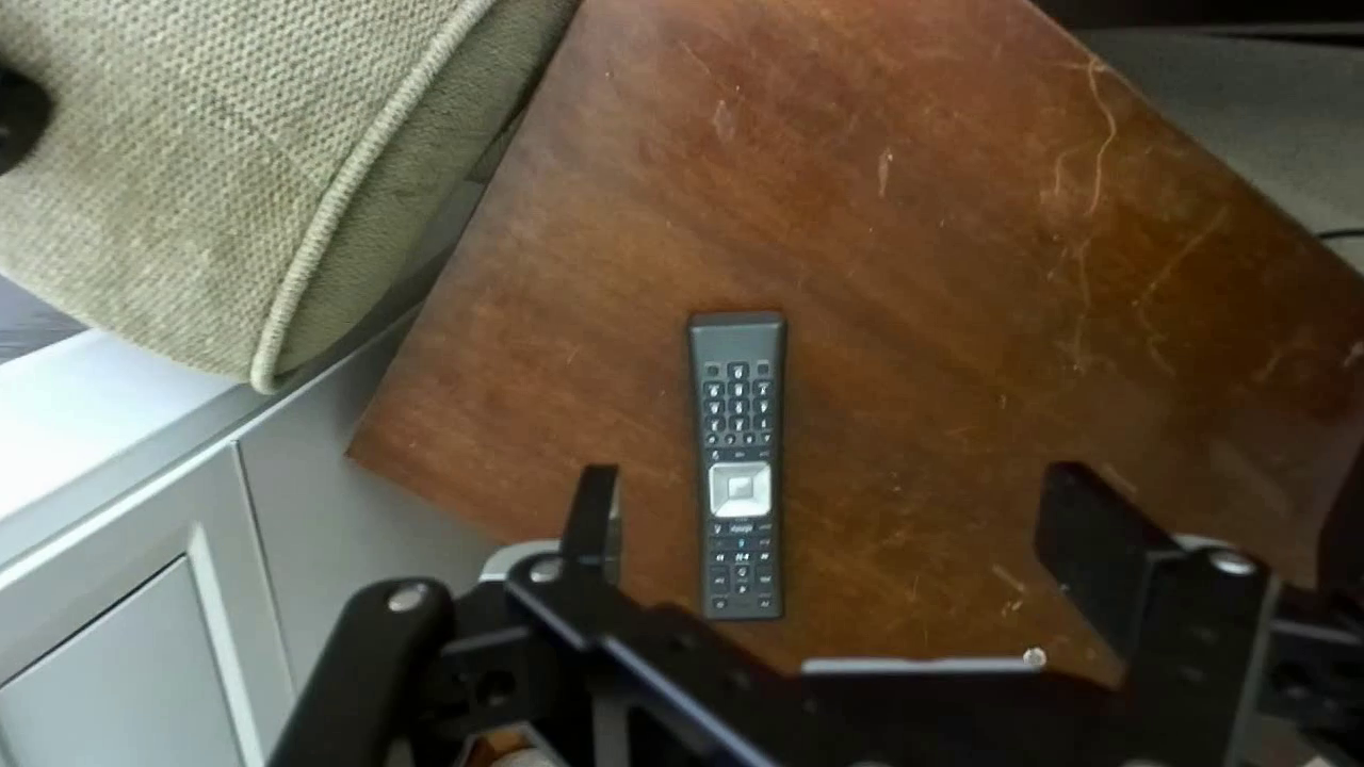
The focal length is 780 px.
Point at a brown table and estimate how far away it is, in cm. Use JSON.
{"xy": [906, 266], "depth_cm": 41.0}
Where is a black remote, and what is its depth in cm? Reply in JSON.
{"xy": [743, 425], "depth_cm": 43.2}
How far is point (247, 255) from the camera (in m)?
0.294
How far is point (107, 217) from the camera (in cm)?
28.5
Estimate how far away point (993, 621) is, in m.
0.501
